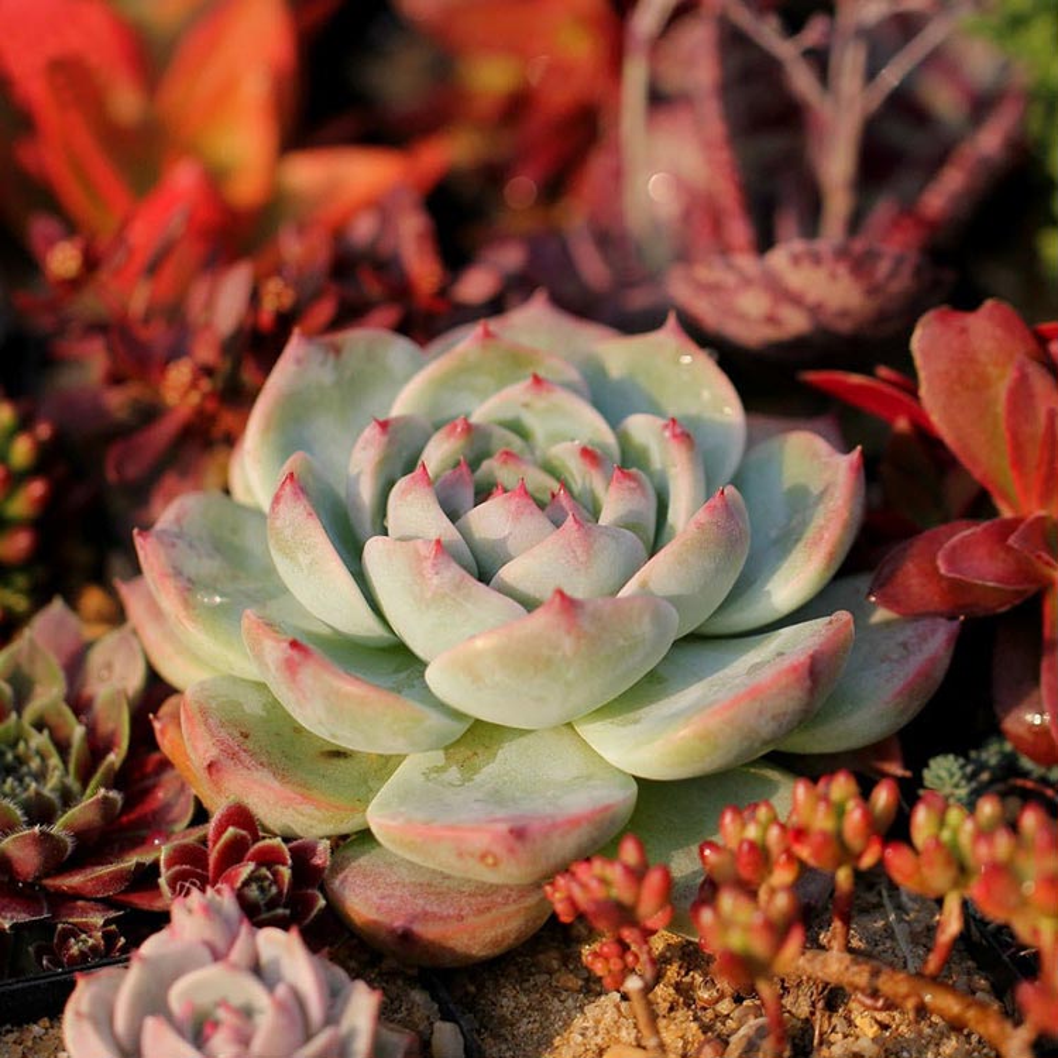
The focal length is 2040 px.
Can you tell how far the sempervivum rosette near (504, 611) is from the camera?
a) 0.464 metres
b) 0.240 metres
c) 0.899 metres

b)

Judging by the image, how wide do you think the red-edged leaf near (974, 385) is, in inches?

0.7 inches

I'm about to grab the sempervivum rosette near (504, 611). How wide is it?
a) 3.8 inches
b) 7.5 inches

a)

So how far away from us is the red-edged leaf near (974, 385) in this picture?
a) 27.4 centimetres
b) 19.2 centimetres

a)

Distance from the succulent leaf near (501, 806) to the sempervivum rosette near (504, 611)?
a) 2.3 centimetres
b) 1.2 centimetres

a)

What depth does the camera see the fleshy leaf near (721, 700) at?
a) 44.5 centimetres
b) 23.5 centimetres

b)

